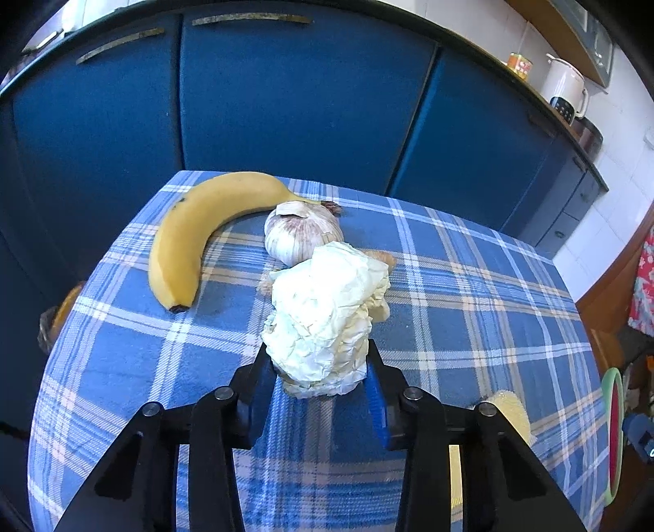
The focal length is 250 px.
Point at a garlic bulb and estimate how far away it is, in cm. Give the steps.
Position in the image: (296, 228)
Edges: (264, 246), (331, 213)
Size in the image = √((331 - 264)² + (246 - 213)²) = 75 px
Real size ≈ 5.0 cm
Distance = focal length · real size / size in the image = 250 · 5.0 / 75 = 16.7 cm
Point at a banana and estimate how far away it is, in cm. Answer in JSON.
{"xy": [228, 196], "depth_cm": 17.5}
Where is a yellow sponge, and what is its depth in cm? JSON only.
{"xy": [505, 400], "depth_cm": 10.9}
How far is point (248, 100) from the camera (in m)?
0.281
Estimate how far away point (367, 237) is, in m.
0.205
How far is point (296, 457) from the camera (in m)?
0.100
